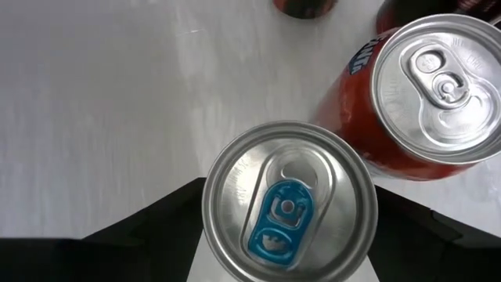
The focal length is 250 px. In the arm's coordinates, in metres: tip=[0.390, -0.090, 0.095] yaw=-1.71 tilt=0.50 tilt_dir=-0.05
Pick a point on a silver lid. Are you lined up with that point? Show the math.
Silver lid: pixel (438, 94)
Spot straight below the gripper: (276, 187)
Error right in the picture ≈ 0.057 m
Error up in the picture ≈ 0.032 m
Picture right, in the arm's axes = (cos(yaw), sin(yaw)) = (cos(-1.71), sin(-1.71)) = (-0.139, -0.990)
Picture up, in the arm's axes = (-sin(yaw), cos(yaw)) = (0.990, -0.139)
Move = error right · picture right + error up · picture up = 0.057 · (-0.139, -0.990) + 0.032 · (0.990, -0.139) = (0.024, -0.061) m
Target = tip + move = (0.390, -0.090) + (0.024, -0.061) = (0.414, -0.151) m
Distance to move = √(0.024² + (-0.061)²) = 0.066 m
Lined up (within 0.02 m)? 0.066 ≥ 0.02, so no
